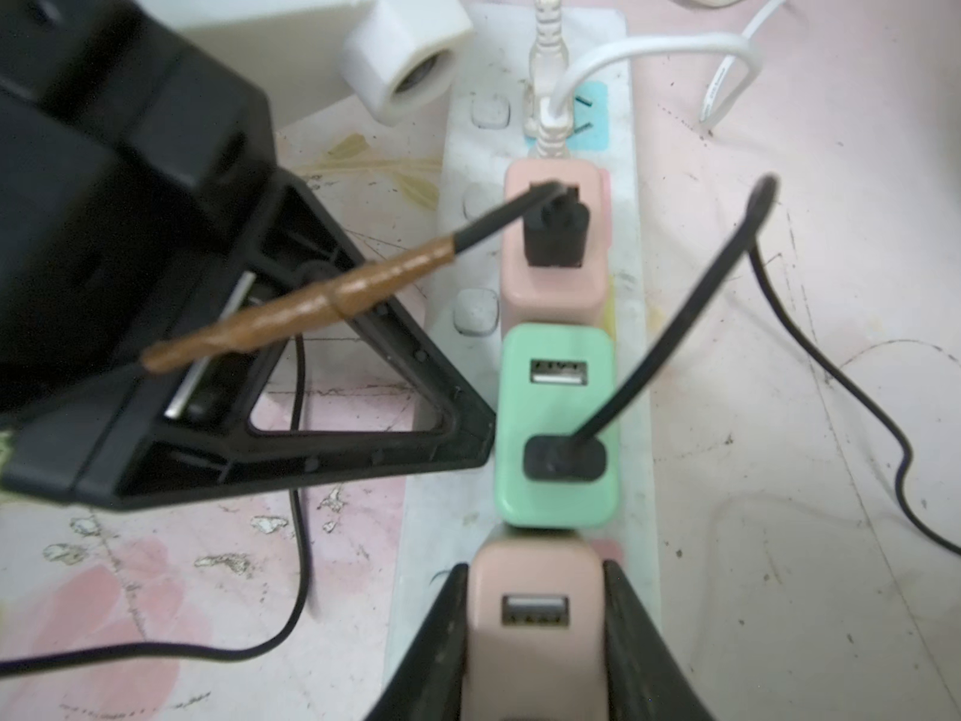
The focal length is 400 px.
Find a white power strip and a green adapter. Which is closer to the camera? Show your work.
White power strip: at (450, 512), depth ≈ 12.6 cm
Green adapter: at (558, 362), depth ≈ 9.2 cm
Depths: 9.2 < 12.6
Closer: green adapter
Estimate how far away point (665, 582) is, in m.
0.144
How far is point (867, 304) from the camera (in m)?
0.177
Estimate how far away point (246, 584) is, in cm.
14.1
